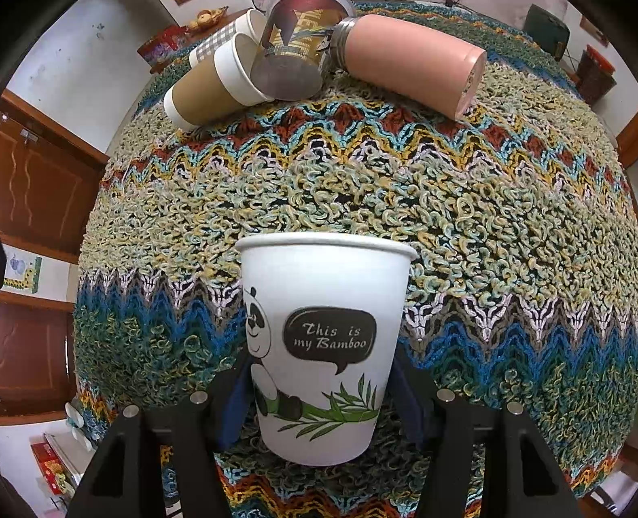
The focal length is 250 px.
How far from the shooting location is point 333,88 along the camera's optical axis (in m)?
0.173

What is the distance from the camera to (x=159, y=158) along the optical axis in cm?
19.8

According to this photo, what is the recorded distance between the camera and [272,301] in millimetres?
74

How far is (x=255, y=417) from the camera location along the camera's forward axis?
125 millimetres

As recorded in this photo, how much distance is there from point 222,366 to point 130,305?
0.114 m

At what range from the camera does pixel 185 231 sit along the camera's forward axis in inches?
6.61

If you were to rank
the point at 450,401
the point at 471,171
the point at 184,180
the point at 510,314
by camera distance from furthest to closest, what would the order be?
the point at 184,180
the point at 471,171
the point at 510,314
the point at 450,401

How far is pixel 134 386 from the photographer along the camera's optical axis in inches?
5.98

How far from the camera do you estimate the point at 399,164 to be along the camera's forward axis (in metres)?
0.144

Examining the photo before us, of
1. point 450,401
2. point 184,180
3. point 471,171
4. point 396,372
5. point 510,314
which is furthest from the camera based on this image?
point 184,180

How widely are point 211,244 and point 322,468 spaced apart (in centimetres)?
16.2

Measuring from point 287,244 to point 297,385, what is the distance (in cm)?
4.4

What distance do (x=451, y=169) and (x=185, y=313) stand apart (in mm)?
204

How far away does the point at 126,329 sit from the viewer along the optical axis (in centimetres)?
16.6

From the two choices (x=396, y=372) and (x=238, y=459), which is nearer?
(x=396, y=372)

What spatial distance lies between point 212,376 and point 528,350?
7.90 inches

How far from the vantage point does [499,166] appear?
13.2 centimetres

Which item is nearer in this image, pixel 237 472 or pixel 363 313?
pixel 363 313

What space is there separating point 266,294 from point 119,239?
8.46 inches

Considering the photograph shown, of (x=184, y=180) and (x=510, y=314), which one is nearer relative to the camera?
(x=510, y=314)

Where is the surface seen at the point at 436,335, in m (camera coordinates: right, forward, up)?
(0.063, 0.118, -0.040)

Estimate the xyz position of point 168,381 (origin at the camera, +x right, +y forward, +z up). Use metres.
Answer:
(-0.114, 0.145, -0.088)

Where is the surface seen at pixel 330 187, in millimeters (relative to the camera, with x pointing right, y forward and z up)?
(7, 148, 44)
